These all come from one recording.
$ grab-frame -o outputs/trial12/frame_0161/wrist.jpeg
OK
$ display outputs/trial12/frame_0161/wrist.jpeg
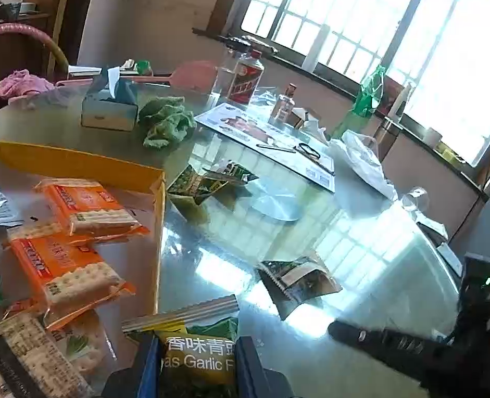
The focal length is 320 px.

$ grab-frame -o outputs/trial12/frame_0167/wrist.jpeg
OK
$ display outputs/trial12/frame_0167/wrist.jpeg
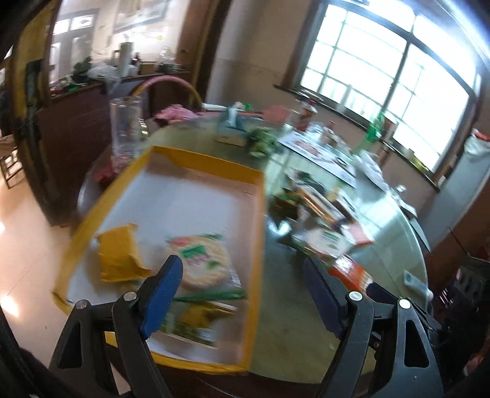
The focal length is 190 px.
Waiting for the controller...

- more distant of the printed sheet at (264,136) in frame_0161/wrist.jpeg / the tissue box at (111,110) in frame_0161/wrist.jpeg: printed sheet
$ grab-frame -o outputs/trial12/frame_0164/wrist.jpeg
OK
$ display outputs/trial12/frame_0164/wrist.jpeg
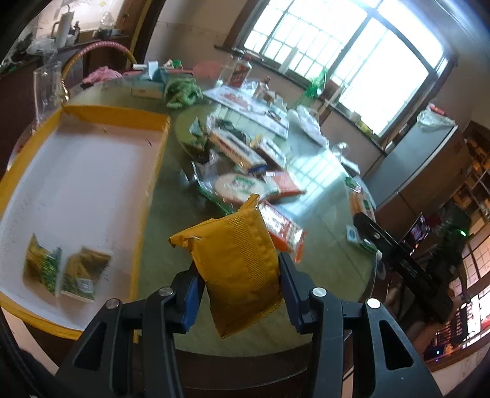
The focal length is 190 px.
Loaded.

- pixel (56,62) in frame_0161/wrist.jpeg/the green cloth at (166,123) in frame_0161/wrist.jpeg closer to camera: green cloth at (166,123) in frame_0161/wrist.jpeg
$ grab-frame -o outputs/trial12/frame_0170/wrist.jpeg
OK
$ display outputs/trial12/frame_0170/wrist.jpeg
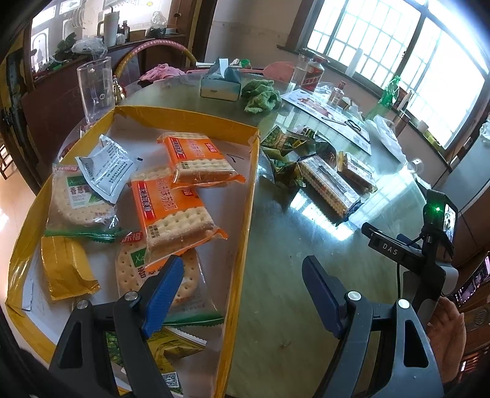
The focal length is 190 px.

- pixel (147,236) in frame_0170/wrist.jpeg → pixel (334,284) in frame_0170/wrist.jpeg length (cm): 11.8
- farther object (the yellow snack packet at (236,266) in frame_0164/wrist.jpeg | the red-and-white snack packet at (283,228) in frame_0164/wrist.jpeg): red-and-white snack packet
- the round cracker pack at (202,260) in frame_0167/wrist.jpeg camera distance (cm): 20.7
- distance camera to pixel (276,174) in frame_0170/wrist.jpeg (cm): 22.9
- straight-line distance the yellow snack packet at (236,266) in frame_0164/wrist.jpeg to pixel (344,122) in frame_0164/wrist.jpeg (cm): 172.0
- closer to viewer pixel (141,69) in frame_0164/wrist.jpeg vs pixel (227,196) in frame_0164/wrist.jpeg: pixel (227,196) in frame_0164/wrist.jpeg
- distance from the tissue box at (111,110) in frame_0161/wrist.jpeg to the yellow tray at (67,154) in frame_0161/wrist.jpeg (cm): 17.3
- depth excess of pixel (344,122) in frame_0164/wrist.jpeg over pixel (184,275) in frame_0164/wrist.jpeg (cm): 126.4
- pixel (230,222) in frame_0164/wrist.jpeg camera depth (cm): 10.0
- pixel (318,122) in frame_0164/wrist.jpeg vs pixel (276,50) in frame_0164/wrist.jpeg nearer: pixel (318,122) in frame_0164/wrist.jpeg
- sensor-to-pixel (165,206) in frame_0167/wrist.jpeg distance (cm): 26.6
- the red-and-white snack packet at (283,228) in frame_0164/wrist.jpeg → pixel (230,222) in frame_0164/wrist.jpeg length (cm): 18.3
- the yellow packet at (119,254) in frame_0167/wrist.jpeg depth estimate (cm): 17.2
